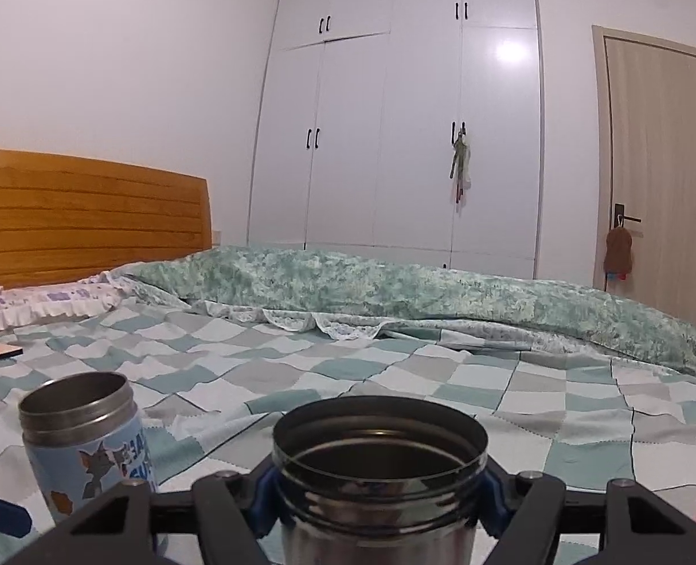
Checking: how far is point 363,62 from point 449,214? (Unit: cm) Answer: 108 cm
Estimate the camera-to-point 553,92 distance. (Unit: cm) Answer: 188 cm
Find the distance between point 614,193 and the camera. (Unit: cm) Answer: 177 cm
